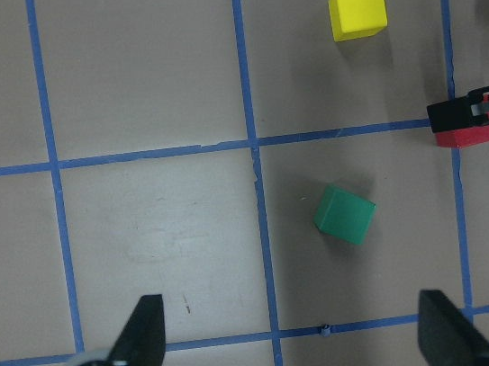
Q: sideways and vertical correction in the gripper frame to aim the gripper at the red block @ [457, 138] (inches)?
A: 8.0 inches to the right, 1.5 inches up
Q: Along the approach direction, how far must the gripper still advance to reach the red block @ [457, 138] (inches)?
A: 11.6 inches
